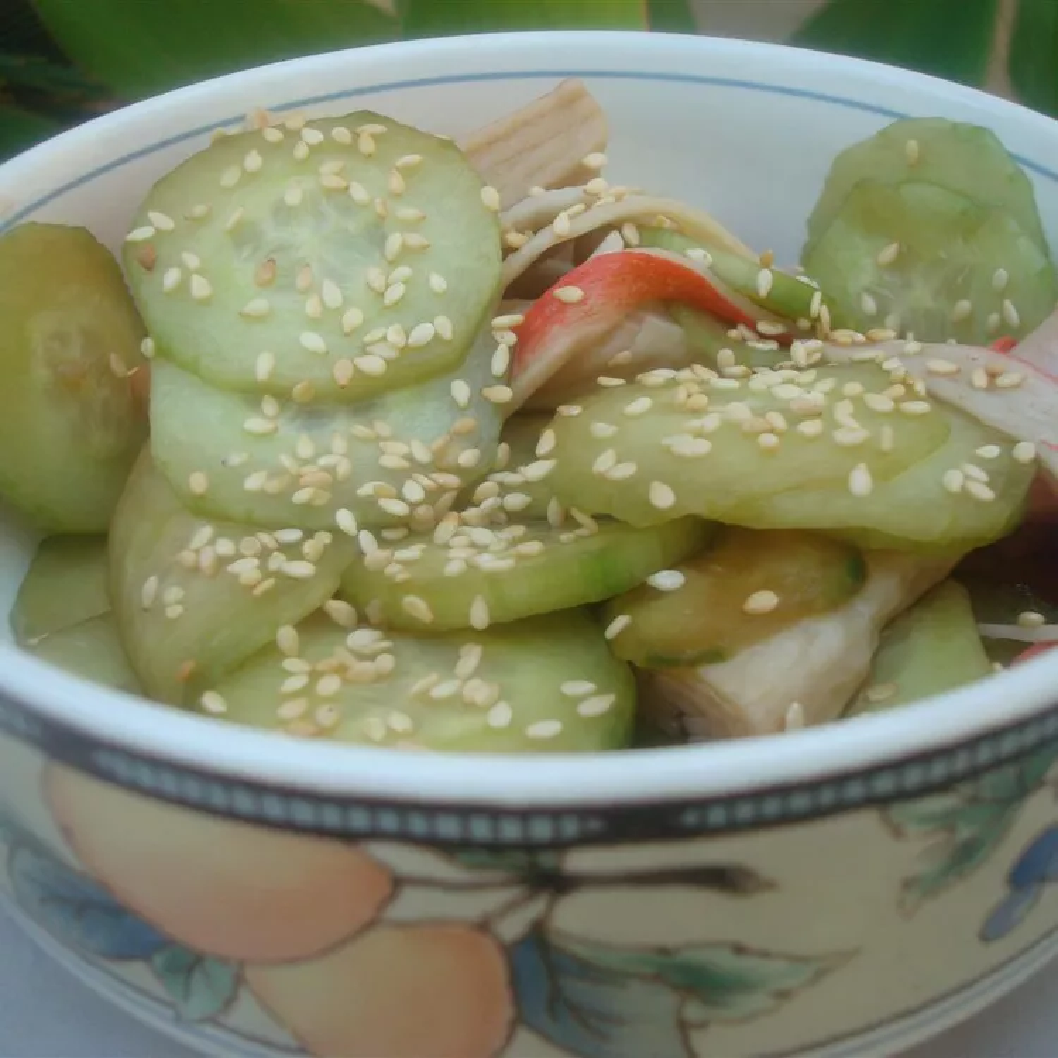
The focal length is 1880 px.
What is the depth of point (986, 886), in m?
0.17
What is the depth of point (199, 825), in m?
0.16
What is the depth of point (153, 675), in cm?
20.0
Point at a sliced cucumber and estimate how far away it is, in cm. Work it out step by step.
Position in the image: (443, 687)
Endpoints: (219, 687), (634, 691)
Size in pixels = sqrt((634 - 219)**2 + (691 - 687)**2) = 415 px
Real size ~ 4.2 cm
Distance = focal length * real size / size in pixels = 1880 * 4.2 / 415 = 19.0 cm
